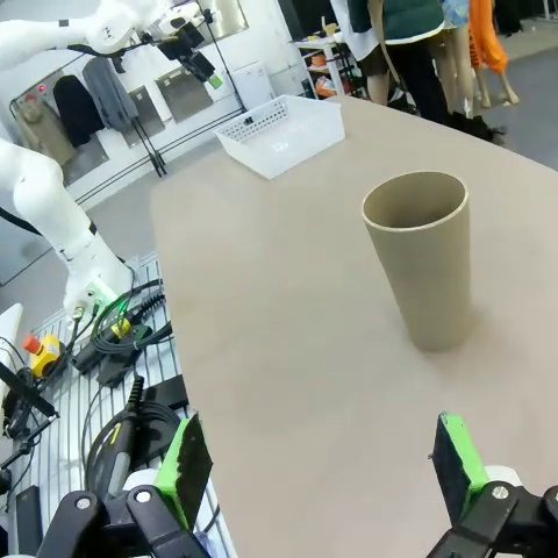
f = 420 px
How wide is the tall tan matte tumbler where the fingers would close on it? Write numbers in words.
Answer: Seven centimetres.
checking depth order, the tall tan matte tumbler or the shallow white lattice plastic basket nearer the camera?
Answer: The tall tan matte tumbler.
